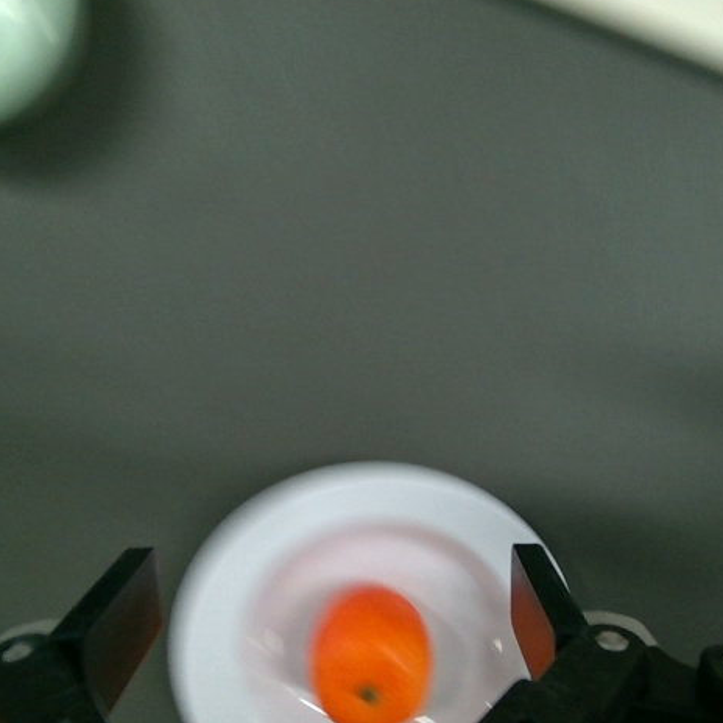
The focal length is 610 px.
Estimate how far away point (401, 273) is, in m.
0.336
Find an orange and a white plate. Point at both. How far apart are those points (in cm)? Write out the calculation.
Orange: pixel (371, 655), depth ≈ 32.1 cm
White plate: pixel (231, 602), depth ≈ 34.0 cm
Gap in the image plane ≈ 8.2 cm
Depth gap = 34.0 − 32.1 = 1.9 cm
Total distance = √(gap in the image plane² + depth gap²) = √(8.2² + 1.9²) = 8.4 cm
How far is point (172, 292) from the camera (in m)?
0.334
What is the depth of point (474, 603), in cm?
35.1
